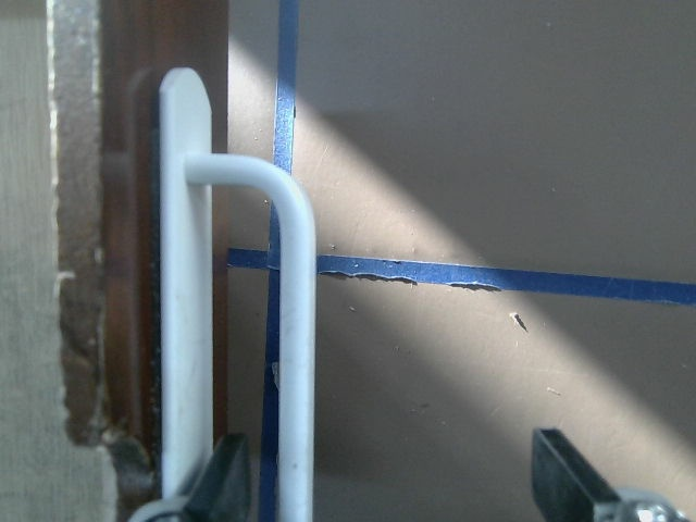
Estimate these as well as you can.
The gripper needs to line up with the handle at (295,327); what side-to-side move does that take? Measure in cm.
2.5 cm to the left, more or less.
